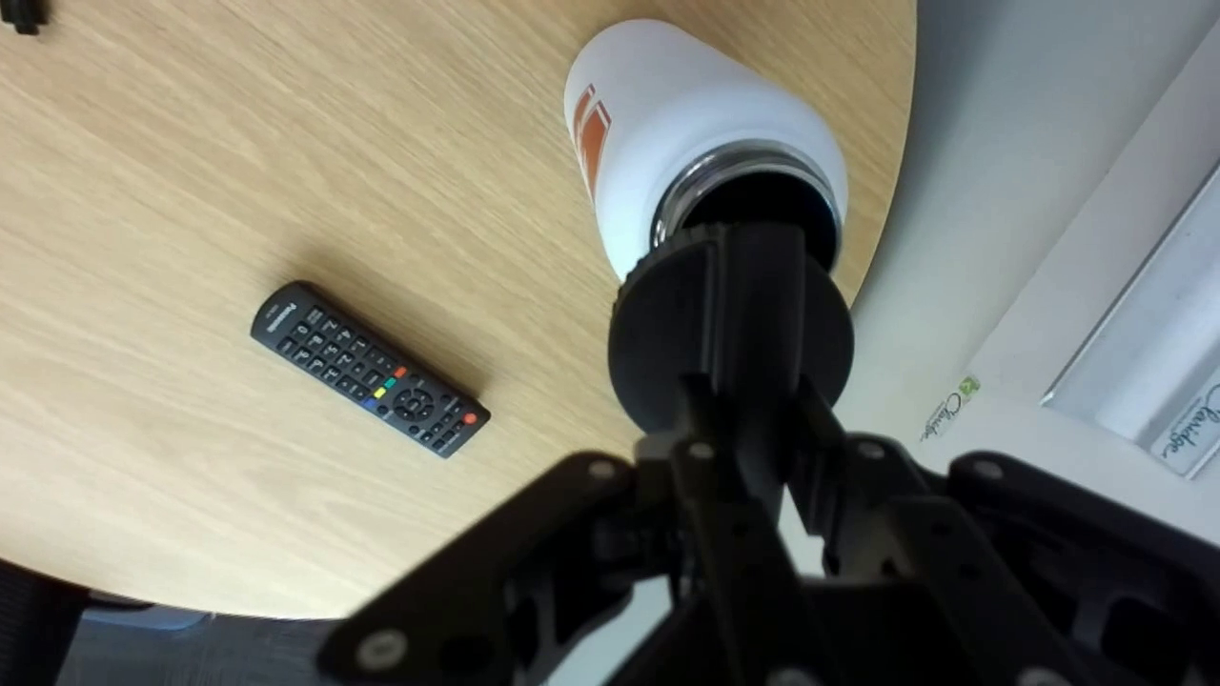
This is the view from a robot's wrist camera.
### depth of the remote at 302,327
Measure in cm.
42.8 centimeters

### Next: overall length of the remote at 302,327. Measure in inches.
6.1 inches

